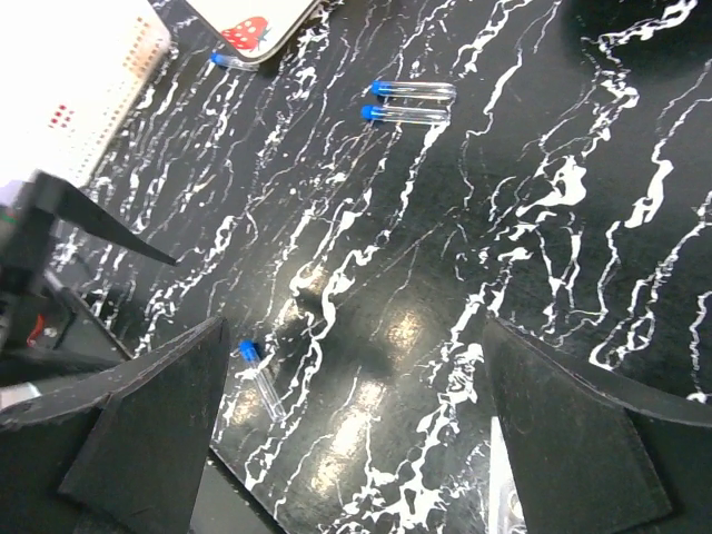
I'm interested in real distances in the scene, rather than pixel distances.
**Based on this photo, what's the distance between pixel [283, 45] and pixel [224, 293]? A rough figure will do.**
31 cm.

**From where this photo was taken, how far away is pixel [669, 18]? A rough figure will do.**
32 cm.

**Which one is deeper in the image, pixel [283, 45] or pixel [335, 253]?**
Pixel [283, 45].

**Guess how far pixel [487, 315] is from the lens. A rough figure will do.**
33 cm.

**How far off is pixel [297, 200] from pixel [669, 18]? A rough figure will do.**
34 cm.

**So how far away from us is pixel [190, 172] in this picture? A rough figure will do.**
55 cm.

